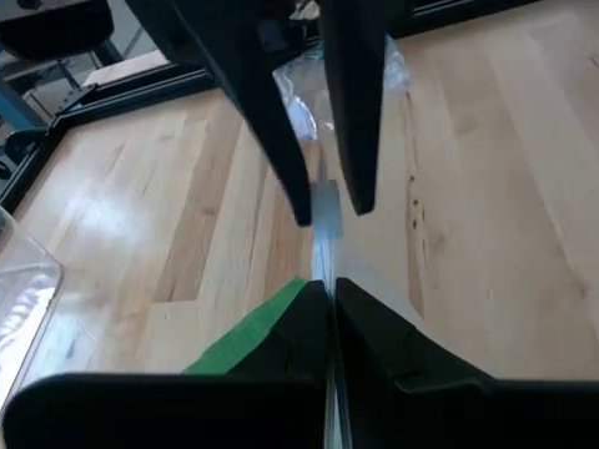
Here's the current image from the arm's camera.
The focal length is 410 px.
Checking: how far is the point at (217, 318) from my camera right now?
31.1 centimeters

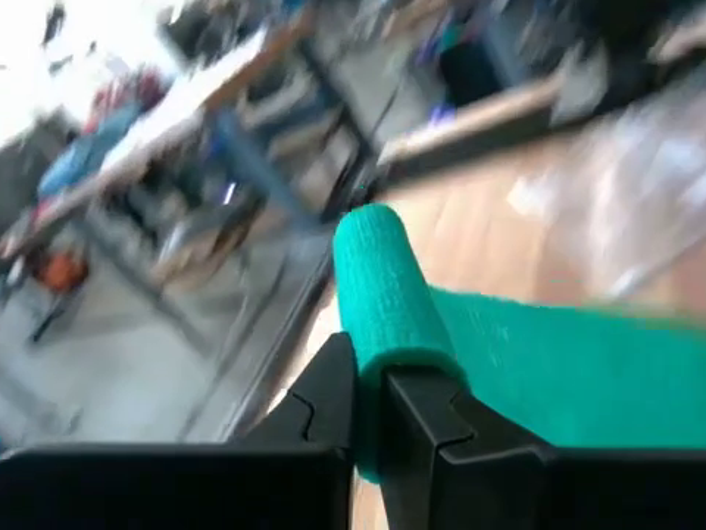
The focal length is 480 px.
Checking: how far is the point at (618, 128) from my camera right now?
54.1 centimeters

